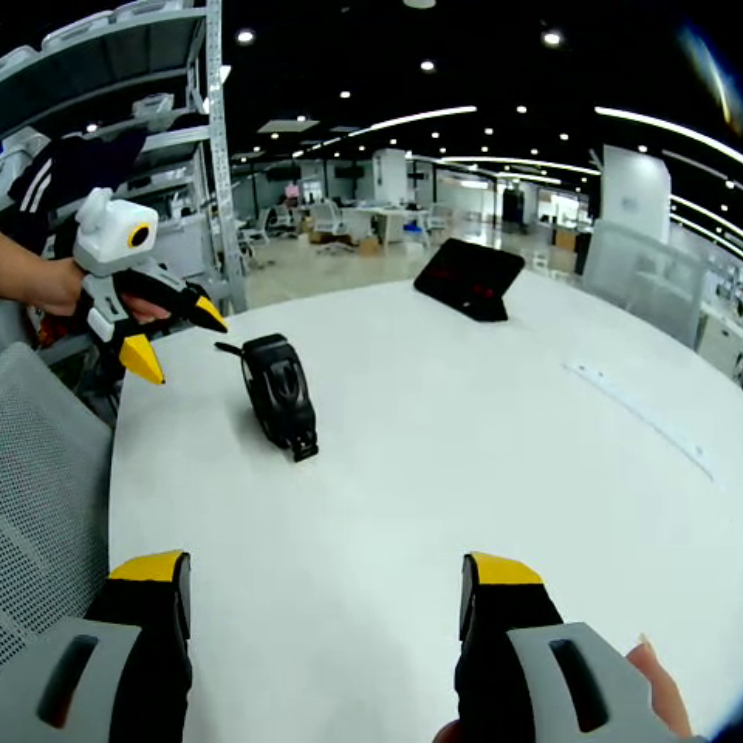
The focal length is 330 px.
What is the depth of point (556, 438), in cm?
25.5
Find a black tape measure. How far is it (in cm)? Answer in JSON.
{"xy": [271, 364], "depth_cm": 27.5}
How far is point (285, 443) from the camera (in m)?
0.29
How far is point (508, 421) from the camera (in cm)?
28.2
